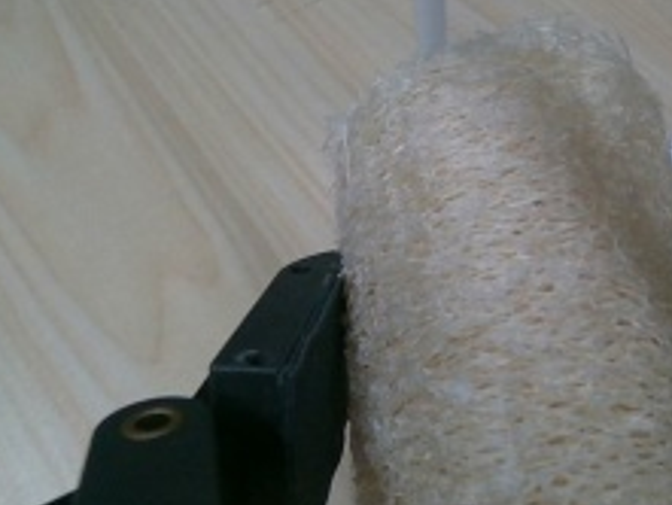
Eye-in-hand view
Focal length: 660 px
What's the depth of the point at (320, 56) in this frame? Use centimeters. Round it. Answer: 20 cm
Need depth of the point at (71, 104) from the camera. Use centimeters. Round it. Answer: 21 cm
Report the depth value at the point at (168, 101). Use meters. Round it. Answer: 0.20 m
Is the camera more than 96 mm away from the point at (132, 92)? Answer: yes
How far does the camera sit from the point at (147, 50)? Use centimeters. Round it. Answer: 21 cm
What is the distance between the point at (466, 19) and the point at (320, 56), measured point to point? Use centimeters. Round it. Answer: 5 cm
